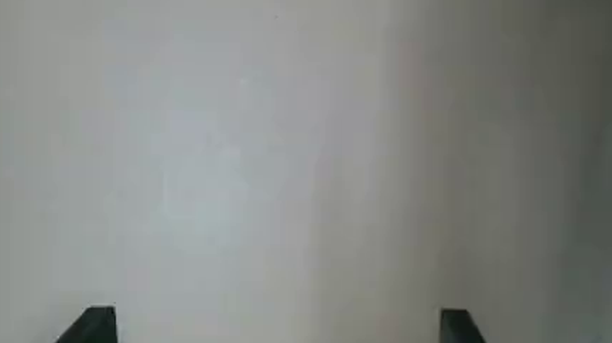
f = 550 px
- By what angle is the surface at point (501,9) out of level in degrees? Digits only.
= 0
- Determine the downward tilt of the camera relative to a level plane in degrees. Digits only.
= 76
